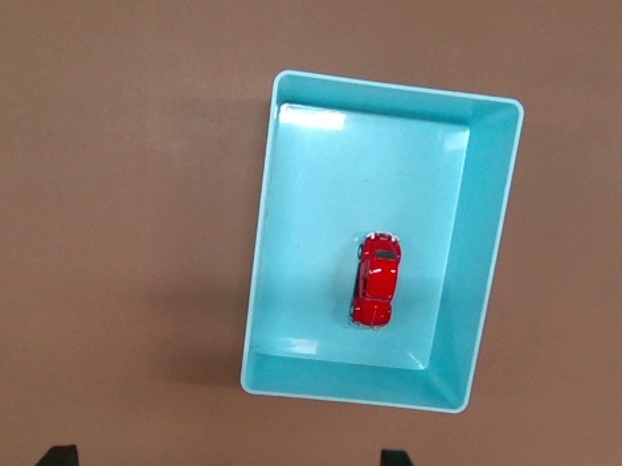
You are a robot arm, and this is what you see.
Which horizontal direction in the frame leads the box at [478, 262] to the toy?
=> Left.
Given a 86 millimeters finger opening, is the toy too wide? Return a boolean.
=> False
